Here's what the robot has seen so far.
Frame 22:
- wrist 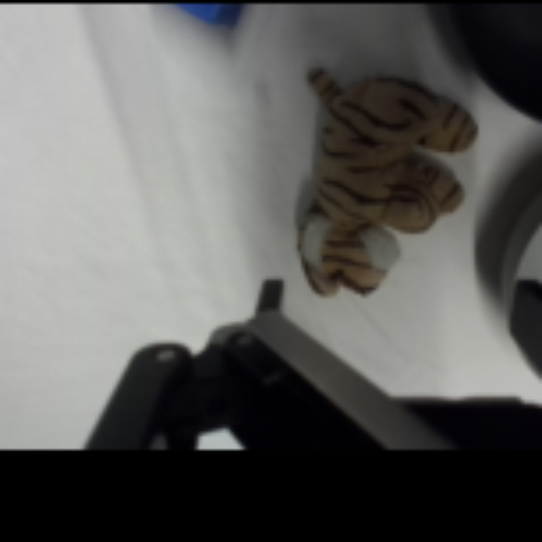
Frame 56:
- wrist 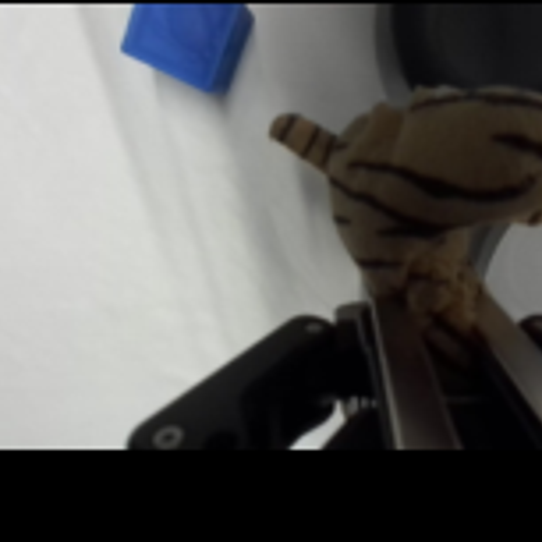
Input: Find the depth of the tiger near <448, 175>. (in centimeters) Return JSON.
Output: {"estimate_cm": 9}
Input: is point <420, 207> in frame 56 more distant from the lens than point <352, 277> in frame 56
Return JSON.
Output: {"estimate": false}
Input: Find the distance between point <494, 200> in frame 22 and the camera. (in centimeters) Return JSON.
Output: {"estimate_cm": 28}
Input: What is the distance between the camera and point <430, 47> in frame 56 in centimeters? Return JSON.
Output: {"estimate_cm": 27}
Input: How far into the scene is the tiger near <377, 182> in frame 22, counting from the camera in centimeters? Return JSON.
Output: {"estimate_cm": 25}
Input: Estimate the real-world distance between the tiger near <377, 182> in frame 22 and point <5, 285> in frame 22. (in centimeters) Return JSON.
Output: {"estimate_cm": 29}
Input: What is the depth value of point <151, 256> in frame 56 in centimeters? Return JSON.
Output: {"estimate_cm": 35}
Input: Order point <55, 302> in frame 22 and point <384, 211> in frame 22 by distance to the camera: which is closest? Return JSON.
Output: {"estimate": "point <384, 211> in frame 22"}
